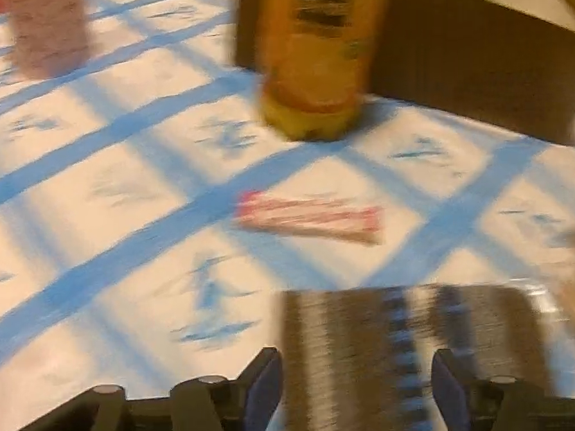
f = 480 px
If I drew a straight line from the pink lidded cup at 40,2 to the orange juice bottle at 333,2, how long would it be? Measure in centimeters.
26.8 cm.
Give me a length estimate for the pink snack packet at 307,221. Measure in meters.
0.095 m.
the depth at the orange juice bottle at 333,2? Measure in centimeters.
28.9 cm.
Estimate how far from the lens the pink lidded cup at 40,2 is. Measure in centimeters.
31.3 cm.
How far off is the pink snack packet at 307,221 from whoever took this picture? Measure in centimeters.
30.1 cm.
